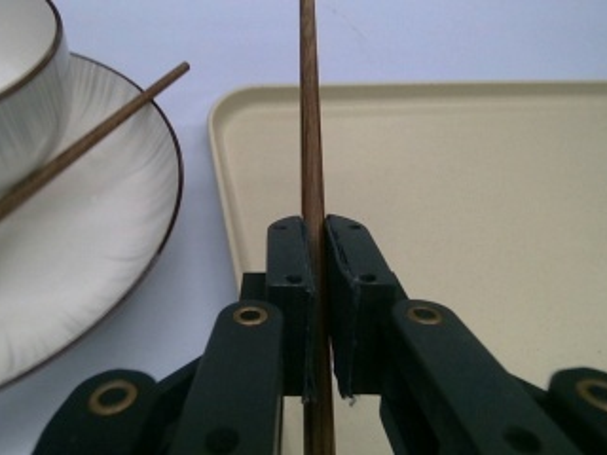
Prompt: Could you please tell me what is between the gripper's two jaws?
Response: A thin brown wooden stick, like a chopstick, is between the jaws.

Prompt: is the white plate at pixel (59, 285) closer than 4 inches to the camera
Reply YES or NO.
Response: NO

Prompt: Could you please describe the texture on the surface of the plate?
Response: Fine, feathery ridges

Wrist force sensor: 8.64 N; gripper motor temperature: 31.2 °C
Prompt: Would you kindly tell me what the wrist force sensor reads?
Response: The wrist force sensor reads 8.64 N.

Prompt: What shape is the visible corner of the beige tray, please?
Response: The visible corner of the tray is rounded.

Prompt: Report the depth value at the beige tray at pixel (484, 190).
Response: 9.4 inches

